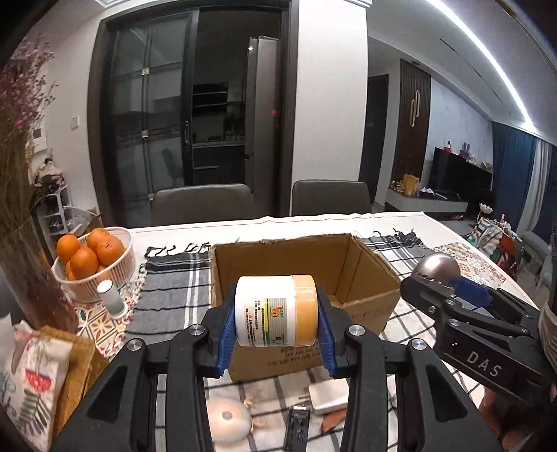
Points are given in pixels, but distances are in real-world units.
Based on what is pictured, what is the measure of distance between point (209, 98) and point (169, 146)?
2.126m

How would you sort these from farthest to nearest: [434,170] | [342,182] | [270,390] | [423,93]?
1. [434,170]
2. [423,93]
3. [342,182]
4. [270,390]

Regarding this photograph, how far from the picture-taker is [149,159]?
1.333 metres

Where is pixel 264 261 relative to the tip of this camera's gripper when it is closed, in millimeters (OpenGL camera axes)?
(-17, -4, -200)

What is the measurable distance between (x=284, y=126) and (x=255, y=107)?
12.90 inches

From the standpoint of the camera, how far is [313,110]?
4.366 ft

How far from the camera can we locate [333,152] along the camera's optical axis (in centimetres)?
152.2

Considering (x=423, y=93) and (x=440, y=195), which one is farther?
(x=440, y=195)

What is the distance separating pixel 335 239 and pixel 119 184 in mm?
1745

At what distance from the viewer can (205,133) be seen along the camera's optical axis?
3.099 m

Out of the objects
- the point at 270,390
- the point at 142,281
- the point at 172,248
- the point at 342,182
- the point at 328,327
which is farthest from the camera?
the point at 342,182

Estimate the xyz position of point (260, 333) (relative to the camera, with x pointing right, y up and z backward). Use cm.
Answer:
(-0.7, -4.5, -9.2)

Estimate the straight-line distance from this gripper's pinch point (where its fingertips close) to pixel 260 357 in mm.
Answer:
142

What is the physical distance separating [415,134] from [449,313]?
3245 millimetres

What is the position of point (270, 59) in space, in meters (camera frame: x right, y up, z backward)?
(-0.042, 1.394, -1.256)

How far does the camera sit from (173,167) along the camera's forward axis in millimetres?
1417

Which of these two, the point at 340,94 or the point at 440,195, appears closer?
the point at 340,94

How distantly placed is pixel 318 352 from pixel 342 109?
1.634 meters

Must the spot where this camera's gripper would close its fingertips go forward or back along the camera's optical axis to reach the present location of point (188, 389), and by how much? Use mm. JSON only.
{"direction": "back", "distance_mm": 83}

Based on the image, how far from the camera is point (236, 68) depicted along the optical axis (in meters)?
2.569

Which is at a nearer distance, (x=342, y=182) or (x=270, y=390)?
(x=270, y=390)

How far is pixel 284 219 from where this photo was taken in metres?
0.750

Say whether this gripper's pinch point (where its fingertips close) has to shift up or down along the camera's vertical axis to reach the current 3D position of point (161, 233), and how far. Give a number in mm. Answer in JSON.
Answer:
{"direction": "up", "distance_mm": 46}

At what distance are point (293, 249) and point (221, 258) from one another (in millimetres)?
112

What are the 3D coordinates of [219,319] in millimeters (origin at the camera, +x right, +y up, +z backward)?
(-24, -36, -85)

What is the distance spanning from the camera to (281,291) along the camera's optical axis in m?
0.097

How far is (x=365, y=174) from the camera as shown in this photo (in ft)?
10.614
